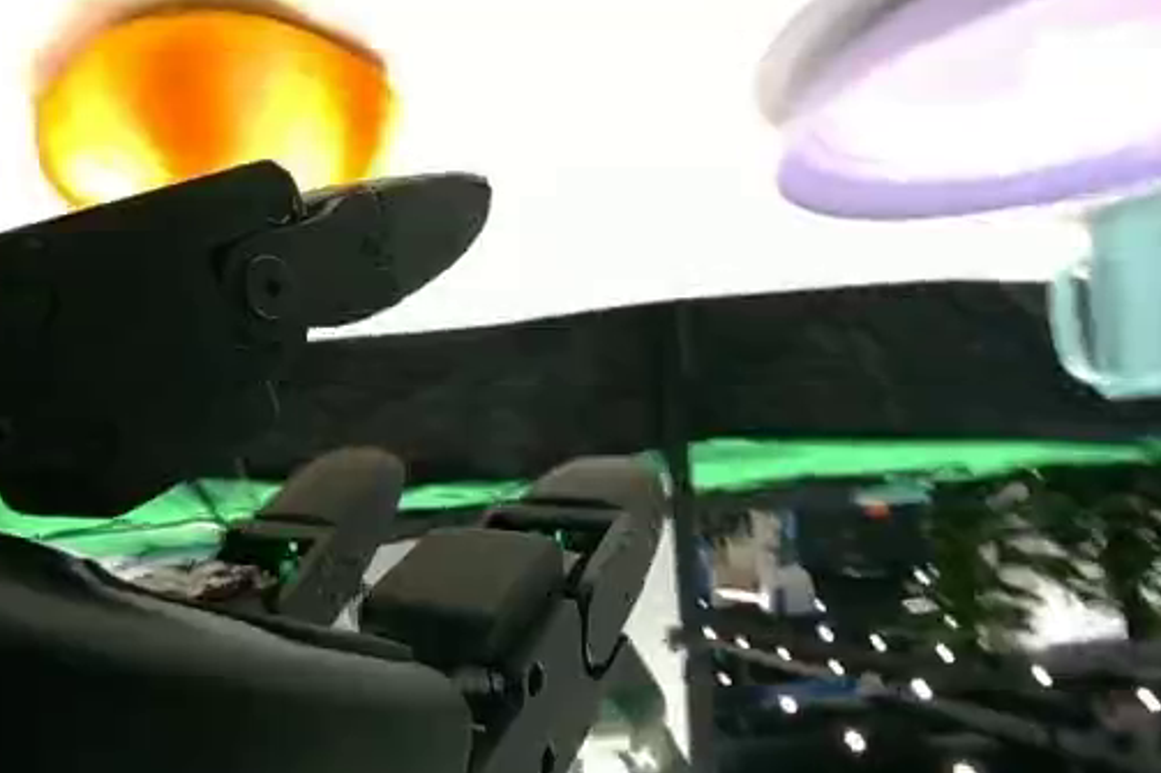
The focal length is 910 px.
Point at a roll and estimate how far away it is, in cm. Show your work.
Pixel: (208, 98)
Edges: (30, 110), (389, 79)
Size in the image = √((389 − 30)² + (110 − 79)²) = 360 px
Physical size ≈ 10.3 cm
Depth = focal length × physical size ÷ size in the image = 910 × 10.3 ÷ 360 = 26.0 cm
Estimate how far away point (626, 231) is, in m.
0.43
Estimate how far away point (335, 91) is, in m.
0.25
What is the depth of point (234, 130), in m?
0.25
